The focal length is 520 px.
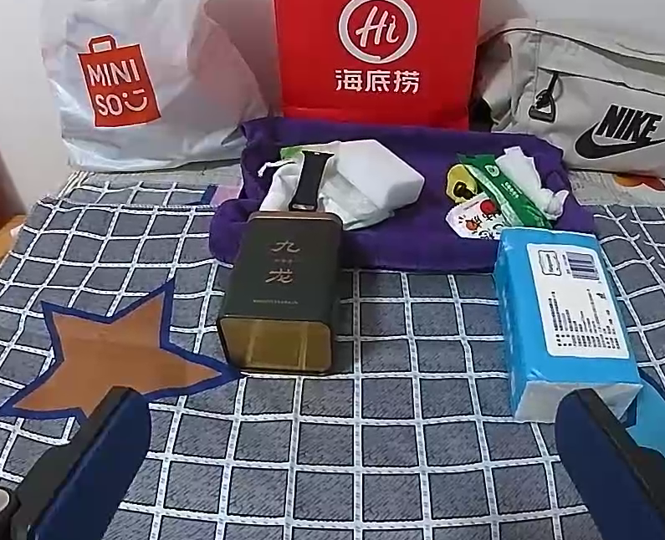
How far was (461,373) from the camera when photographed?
1.232ft

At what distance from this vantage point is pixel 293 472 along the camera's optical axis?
0.317 meters

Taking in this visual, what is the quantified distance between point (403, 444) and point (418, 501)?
0.045 meters

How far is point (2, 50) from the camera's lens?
2.078 ft

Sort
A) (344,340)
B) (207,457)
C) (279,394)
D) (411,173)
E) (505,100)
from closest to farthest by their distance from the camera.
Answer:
1. (207,457)
2. (279,394)
3. (344,340)
4. (411,173)
5. (505,100)

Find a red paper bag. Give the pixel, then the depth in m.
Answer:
(378, 20), 0.508 m

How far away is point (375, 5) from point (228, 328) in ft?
1.222

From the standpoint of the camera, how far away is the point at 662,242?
1.600 ft

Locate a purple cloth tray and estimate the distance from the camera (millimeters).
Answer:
[403,246], 439 millimeters

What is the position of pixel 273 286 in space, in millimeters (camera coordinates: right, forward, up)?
(-42, 359, -12)

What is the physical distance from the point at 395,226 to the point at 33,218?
393mm

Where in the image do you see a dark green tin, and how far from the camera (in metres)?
(282, 292), 0.355 metres

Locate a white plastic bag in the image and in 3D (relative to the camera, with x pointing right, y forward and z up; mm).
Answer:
(135, 37), at (-196, 443, 226)

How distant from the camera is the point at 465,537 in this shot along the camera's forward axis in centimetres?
28.1

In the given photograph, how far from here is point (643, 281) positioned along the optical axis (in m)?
0.430

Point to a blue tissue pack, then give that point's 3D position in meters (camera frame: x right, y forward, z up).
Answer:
(566,317), at (0.166, 0.339, -0.035)

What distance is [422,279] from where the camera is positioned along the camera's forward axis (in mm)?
451

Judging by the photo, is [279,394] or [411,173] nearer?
[279,394]

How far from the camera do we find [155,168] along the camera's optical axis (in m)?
0.574

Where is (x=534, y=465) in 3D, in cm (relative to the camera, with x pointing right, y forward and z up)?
(13.5, 31.2, -13.4)

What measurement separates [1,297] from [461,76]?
0.542m

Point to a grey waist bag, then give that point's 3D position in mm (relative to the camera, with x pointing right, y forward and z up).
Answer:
(608, 99), at (329, 527, 202)

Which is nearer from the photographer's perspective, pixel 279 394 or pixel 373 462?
pixel 373 462
